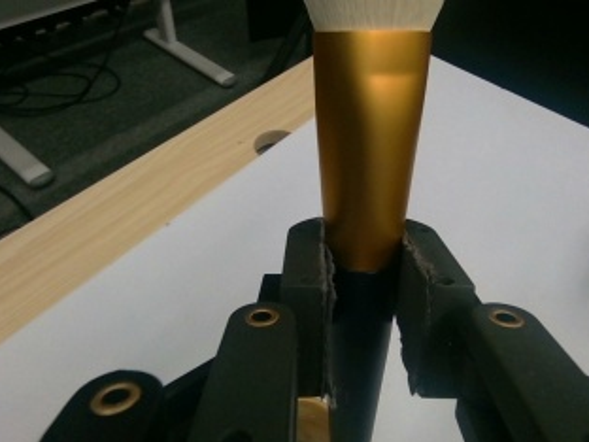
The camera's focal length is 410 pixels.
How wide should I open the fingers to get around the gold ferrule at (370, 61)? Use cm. 2.0
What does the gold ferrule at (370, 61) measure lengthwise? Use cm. 4.9
